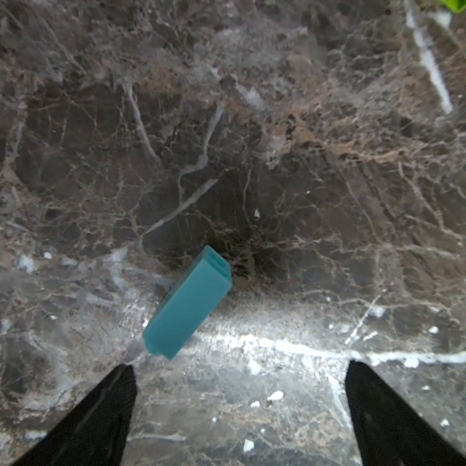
How far away from the viewer does the teal lego brick at <202, 287> sit? Reply in plain English. Roughly 10.2 centimetres.
Before grasping the teal lego brick at <202, 287>, does the gripper need to go left? Reply YES or NO. YES
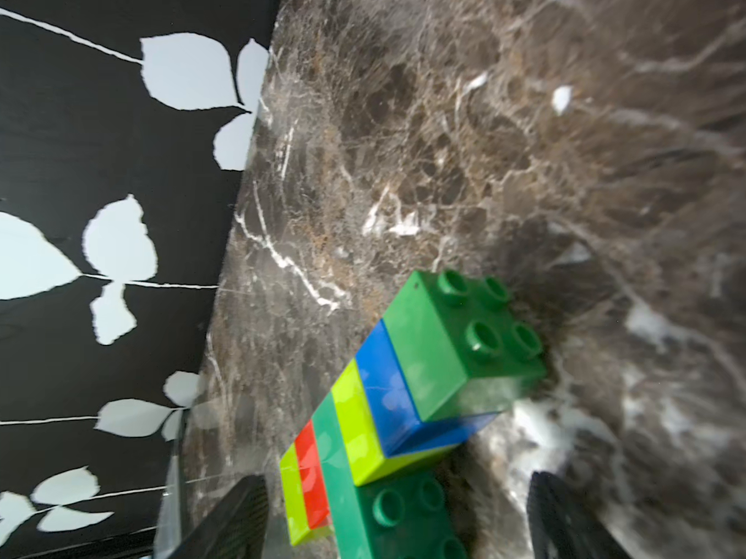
How far away from the viewer does the blue brick at <406, 436> sit? Reply in plain English. Roughly 9.7 centimetres.
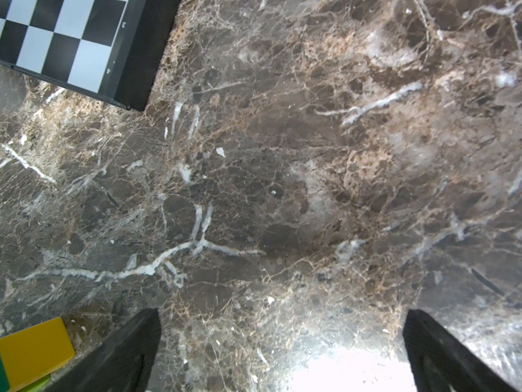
How far away from the viewer does the black-and-grey checkered board at <33, 8> sit? Reply in plain English. Roughly 20.2 centimetres.
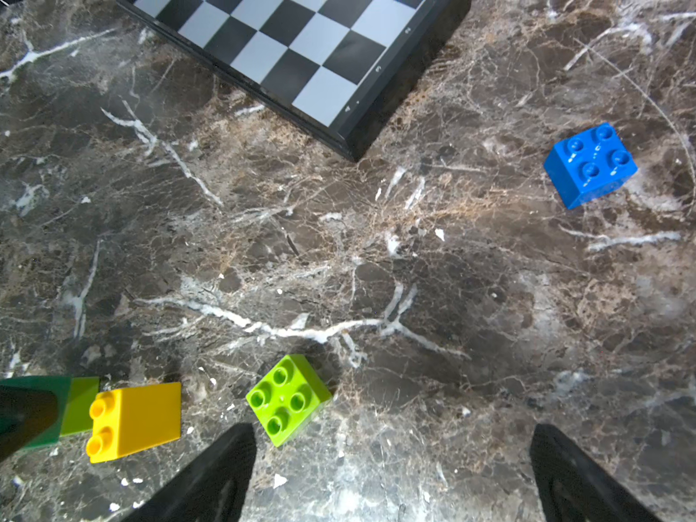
How far away from the viewer does the blue square brick at <591, 164> sit? Reply in plain English. Roughly 16.0 centimetres.
